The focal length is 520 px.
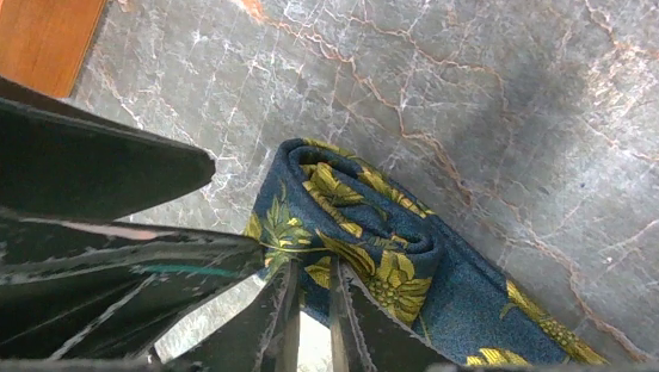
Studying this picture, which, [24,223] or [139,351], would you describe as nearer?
[24,223]

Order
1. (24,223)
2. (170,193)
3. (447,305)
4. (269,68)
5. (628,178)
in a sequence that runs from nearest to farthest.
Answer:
(24,223), (628,178), (447,305), (170,193), (269,68)

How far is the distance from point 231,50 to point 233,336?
15.5cm

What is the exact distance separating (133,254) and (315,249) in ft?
0.17

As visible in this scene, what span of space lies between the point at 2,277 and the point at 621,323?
13.9cm

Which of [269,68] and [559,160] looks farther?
[269,68]

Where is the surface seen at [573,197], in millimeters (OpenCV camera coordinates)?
(63, 3, 135)

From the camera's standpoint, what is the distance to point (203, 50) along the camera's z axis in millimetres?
229

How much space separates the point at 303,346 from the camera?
0.652 ft

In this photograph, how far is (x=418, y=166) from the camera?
16.4 cm

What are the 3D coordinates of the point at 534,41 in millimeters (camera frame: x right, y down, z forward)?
(54, -38, 140)

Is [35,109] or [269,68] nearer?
[35,109]

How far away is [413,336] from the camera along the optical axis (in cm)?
9.1

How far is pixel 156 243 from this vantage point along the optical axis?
123 mm

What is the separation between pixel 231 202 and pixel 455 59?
114 millimetres

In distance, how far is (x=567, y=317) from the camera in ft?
0.45

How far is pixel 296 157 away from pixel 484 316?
0.234ft

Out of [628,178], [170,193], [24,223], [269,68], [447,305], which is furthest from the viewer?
[269,68]

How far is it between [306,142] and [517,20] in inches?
2.82

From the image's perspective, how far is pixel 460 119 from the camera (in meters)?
0.15

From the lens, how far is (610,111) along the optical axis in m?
0.13

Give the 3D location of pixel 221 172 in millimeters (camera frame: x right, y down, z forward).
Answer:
(-47, -6, 225)

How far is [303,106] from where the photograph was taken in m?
0.19
